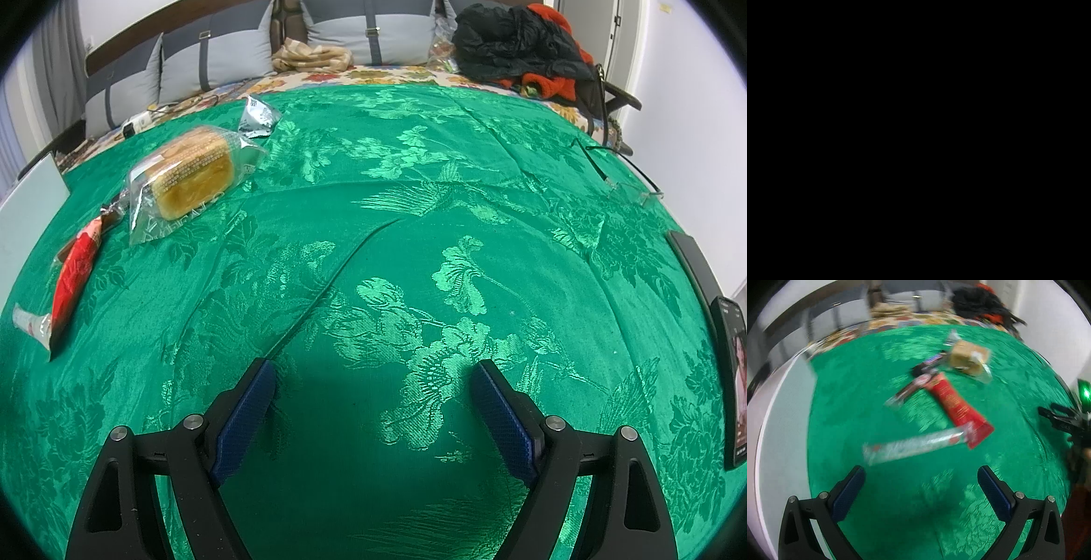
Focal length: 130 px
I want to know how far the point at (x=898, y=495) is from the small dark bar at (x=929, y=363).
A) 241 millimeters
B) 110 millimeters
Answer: A)
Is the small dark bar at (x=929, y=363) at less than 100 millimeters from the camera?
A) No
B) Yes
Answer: A)
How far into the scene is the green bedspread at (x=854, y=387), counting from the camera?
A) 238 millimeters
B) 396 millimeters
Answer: A)
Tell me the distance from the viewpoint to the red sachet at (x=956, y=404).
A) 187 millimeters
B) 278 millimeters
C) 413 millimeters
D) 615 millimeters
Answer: A)
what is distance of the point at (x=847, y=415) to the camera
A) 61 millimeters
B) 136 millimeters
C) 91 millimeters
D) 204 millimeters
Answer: D)
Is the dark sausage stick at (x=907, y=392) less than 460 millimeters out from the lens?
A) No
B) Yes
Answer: B)
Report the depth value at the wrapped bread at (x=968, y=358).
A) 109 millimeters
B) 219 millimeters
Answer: B)
